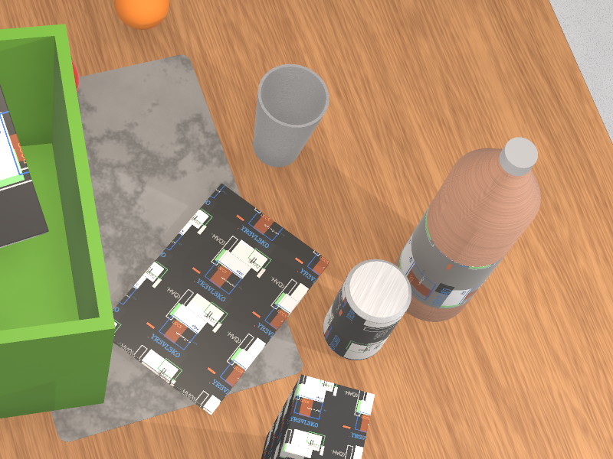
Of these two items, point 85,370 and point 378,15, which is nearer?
point 85,370

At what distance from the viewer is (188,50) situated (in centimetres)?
156.2

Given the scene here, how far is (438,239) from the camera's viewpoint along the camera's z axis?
1333 mm

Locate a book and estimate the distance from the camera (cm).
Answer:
(215, 297), 143.9 cm

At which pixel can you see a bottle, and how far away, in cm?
(470,228), 127.6 cm

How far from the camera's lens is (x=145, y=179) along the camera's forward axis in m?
1.490

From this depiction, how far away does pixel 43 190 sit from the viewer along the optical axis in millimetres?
1461

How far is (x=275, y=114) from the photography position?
1.518 meters

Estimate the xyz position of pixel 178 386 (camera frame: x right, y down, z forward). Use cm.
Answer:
(-12.7, 15.6, 139.5)

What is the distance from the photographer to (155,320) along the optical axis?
1.418 metres

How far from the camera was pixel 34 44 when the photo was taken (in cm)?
129.6

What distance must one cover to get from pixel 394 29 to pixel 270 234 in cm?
30.9

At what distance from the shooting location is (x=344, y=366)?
4.740ft

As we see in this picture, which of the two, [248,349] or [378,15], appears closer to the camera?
[248,349]

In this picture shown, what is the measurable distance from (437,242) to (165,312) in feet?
0.950

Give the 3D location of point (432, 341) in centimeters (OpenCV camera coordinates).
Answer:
(13.2, 11.7, 147.3)

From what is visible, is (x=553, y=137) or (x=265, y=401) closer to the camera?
(x=265, y=401)

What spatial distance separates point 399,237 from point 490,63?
0.839 ft

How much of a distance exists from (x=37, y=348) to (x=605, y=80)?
1.626 m
